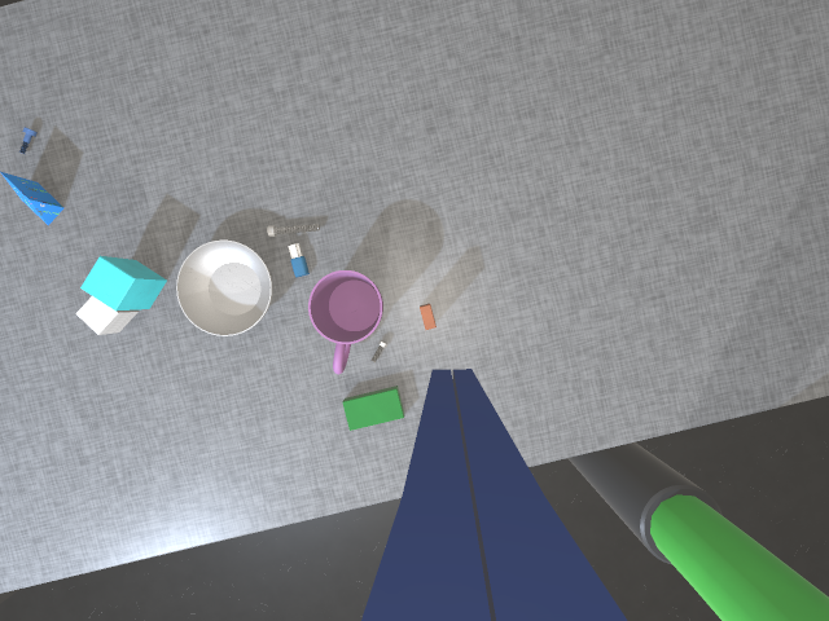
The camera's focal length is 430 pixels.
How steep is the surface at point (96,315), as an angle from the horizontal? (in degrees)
0
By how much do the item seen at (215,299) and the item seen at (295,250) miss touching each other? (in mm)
25
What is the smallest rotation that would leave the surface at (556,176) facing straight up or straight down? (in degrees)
0
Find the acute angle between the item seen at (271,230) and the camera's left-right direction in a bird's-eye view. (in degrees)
4
